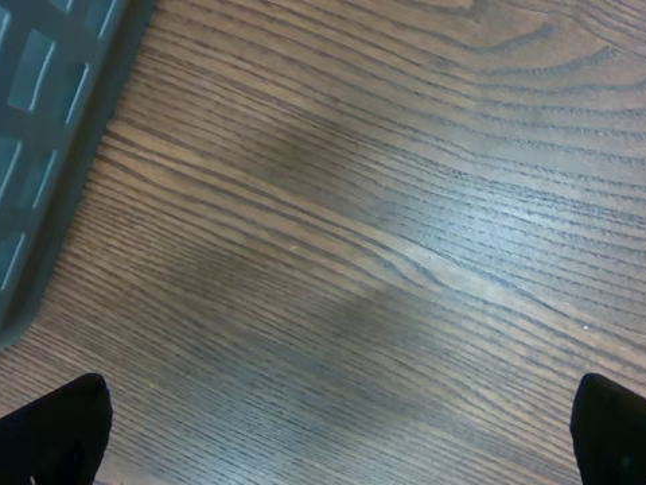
Operator: distance pixel column 96, row 294 and pixel column 0, row 407
(in m) Reply in plain English.
Robot: Measured in 3D, the distance from pixel column 96, row 294 to pixel column 0, row 407 is 0.081 metres.
Operator: I need to know which is nearer the camera, pixel column 452, row 252 or pixel column 42, row 200. Reply in plain English.
Robot: Between pixel column 452, row 252 and pixel column 42, row 200, the one more in the foreground is pixel column 42, row 200.
Operator: depth from camera for pixel column 96, row 294
(in m) Reply in plain English.
Robot: From the lens, pixel column 96, row 294 is about 0.228 metres away.
Operator: what is distance of pixel column 0, row 407 to the camera
(in m) Reply in plain English.
Robot: Pixel column 0, row 407 has a depth from the camera of 0.233 metres.
Operator: Depth to pixel column 415, row 33, please. (in m) Reply in plain English.
Robot: The camera is separated from pixel column 415, row 33 by 0.211 metres.
